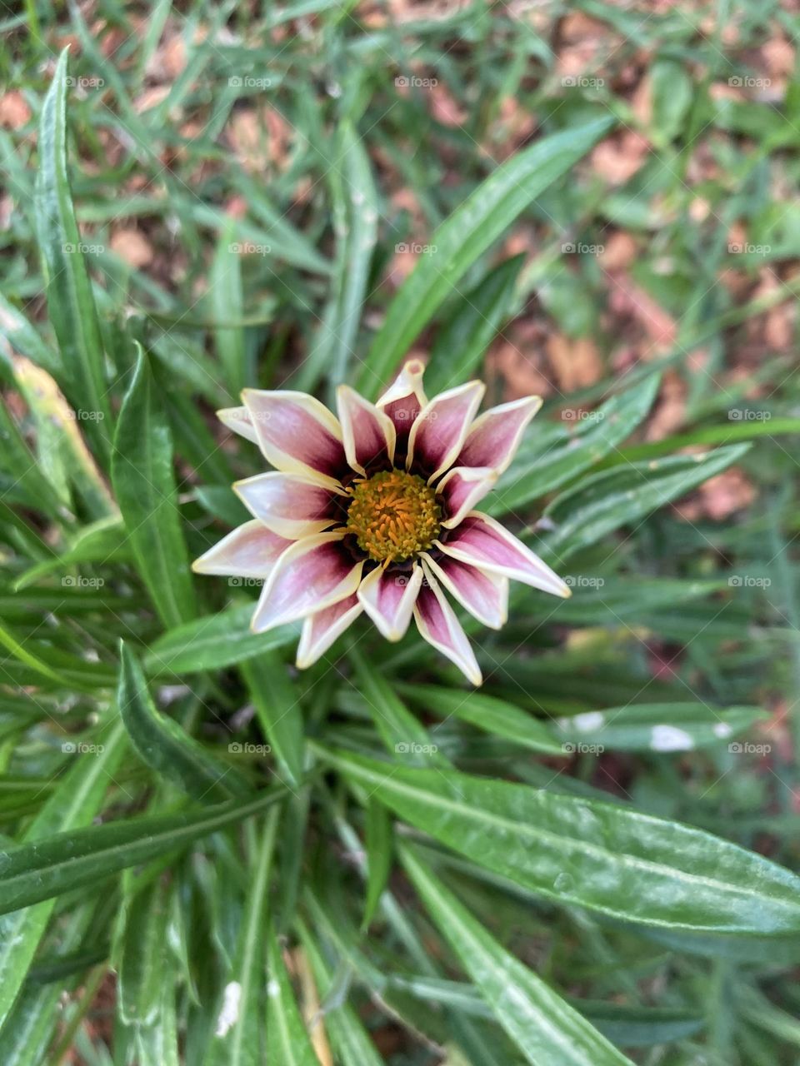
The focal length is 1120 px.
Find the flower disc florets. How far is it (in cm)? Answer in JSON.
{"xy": [393, 515], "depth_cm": 20.6}
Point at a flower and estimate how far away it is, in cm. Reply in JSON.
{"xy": [379, 513], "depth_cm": 20.7}
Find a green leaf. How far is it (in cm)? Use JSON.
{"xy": [67, 272], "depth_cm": 24.1}
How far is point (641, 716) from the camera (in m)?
0.289
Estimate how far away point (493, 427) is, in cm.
19.1
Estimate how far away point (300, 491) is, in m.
0.195
